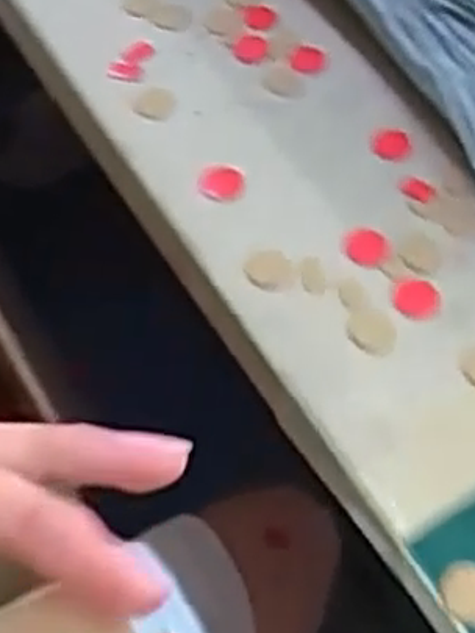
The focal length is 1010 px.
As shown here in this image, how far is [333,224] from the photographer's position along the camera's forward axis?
0.32 meters

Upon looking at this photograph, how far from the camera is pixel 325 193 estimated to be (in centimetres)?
32.8

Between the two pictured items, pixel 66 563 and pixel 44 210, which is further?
pixel 44 210

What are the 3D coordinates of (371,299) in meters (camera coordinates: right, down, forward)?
(0.040, -0.005, 0.306)

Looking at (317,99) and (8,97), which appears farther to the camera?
(8,97)

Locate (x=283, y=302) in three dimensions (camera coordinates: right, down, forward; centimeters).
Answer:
(1.4, -0.5, 30.7)

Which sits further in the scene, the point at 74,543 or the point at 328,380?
the point at 328,380

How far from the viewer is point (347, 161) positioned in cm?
33.4

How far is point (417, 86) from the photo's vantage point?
33.9cm

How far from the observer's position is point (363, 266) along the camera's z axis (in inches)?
12.35

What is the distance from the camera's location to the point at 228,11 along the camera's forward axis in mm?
378

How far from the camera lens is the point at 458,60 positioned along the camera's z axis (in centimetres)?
31.6

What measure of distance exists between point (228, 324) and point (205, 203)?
4.3cm

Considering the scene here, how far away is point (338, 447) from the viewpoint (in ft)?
0.94

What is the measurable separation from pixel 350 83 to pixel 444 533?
165 millimetres

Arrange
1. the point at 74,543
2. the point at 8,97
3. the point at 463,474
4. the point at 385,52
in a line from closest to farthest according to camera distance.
the point at 74,543 → the point at 463,474 → the point at 385,52 → the point at 8,97

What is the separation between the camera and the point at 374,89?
0.35m

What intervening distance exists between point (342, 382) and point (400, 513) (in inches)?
1.61

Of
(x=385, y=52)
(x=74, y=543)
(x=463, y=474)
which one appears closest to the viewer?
(x=74, y=543)

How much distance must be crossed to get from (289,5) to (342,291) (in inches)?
5.28

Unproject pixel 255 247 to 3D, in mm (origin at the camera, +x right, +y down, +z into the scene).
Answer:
(6, -22, 319)

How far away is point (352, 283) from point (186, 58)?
11.5cm

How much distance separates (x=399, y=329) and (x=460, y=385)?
2.4 cm
